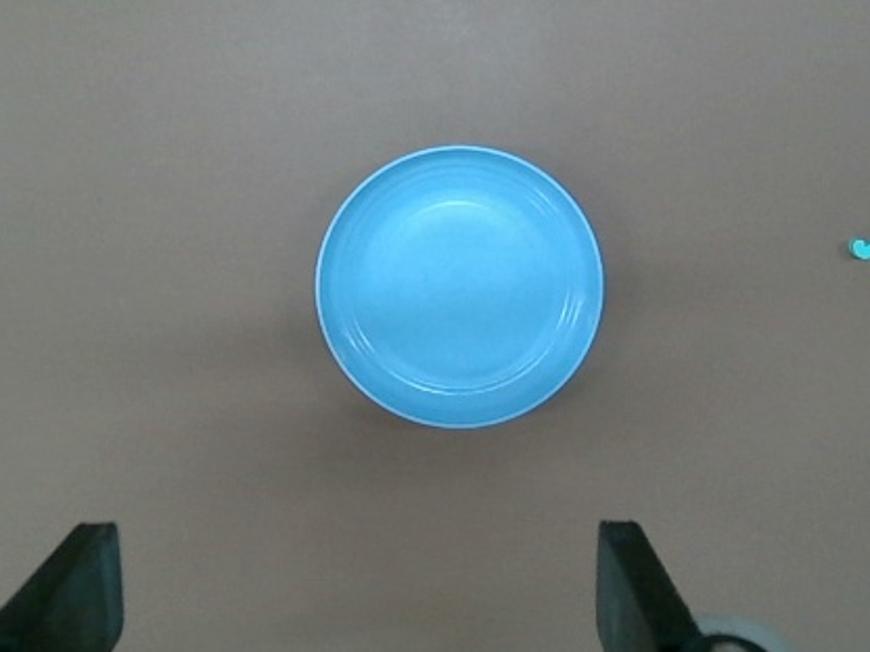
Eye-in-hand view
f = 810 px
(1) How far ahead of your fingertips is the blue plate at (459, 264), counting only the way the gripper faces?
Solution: roughly 16.1 inches
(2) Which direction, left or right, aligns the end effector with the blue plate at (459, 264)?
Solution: right
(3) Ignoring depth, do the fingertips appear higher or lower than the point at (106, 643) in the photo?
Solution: higher
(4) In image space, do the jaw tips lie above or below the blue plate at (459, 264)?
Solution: below
